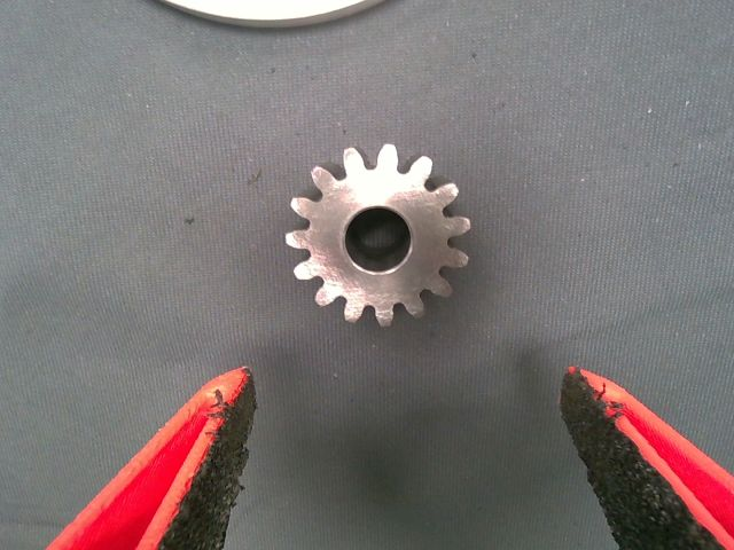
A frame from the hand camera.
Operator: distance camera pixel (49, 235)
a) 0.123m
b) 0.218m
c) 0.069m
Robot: a
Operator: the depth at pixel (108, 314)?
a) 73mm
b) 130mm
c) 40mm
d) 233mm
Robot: b
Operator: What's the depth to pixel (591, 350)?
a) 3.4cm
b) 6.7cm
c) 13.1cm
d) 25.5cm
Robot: c
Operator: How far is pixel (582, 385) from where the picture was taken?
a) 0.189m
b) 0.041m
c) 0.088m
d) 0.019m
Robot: c
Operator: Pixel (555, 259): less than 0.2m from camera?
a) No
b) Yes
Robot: b
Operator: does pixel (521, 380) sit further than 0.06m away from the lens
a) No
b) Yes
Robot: b
